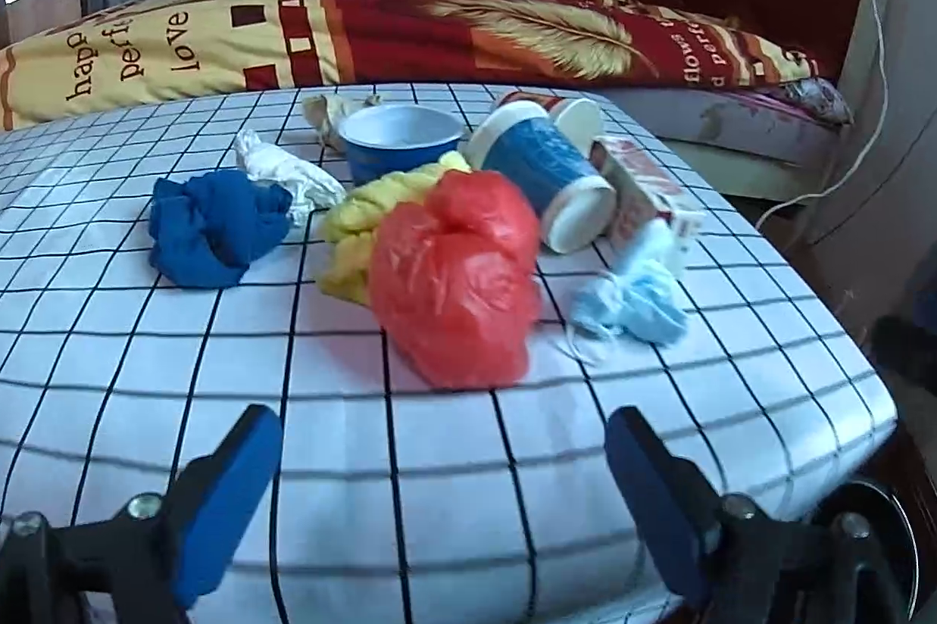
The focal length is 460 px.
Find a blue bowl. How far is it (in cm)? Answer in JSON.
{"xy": [391, 151], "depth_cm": 27.1}
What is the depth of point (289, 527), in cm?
14.3
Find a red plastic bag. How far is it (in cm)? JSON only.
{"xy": [454, 297], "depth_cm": 17.7}
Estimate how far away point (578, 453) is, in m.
0.173
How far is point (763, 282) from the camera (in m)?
0.266
